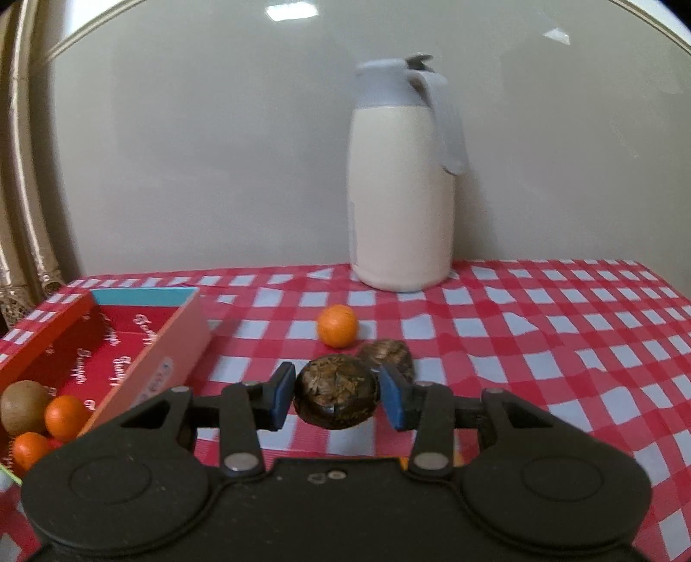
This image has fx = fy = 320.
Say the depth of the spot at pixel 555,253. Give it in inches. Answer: I'd say 18.1 in.
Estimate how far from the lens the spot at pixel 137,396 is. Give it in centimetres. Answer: Somewhere near 18.0 cm.
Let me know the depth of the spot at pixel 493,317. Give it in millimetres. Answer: Estimated at 308 mm.
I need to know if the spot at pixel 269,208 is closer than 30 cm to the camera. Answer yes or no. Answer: no
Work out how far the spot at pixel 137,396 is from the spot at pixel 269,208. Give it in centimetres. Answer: Roughly 36.3 cm.
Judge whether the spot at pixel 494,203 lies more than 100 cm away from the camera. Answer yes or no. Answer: no
